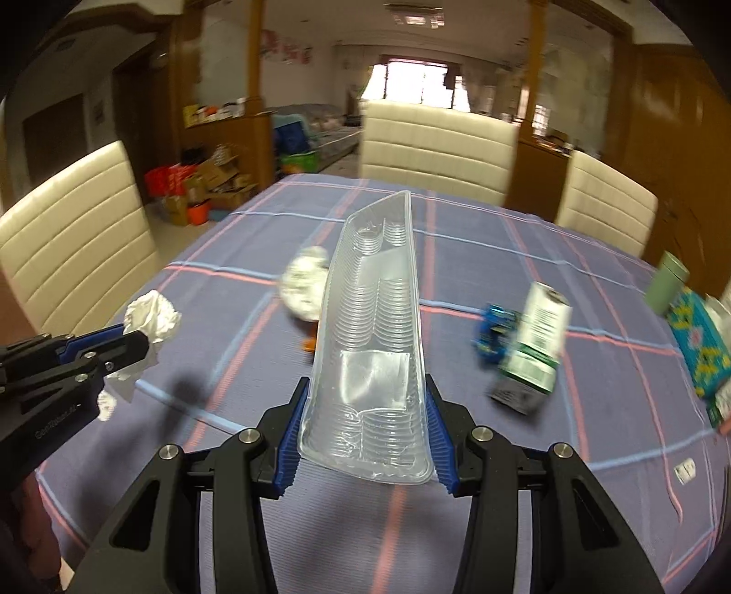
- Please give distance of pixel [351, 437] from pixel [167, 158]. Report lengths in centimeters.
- The distance from pixel [351, 437] to pixel [167, 158] is 292.6 cm.
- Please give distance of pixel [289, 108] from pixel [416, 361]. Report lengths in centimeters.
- The distance from pixel [289, 108] to pixel [416, 361] is 447.6 cm.
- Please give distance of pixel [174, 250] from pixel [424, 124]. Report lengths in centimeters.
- The distance from pixel [174, 250] to pixel [424, 124] is 197.9 cm.
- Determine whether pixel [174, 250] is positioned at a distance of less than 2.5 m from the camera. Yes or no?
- yes
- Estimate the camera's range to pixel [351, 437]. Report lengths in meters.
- Along the camera's viewing axis, pixel [351, 437] is 0.108 m out.
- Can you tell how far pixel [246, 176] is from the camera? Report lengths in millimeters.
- Pixel [246, 176] lies at roughly 1996 mm from the camera.
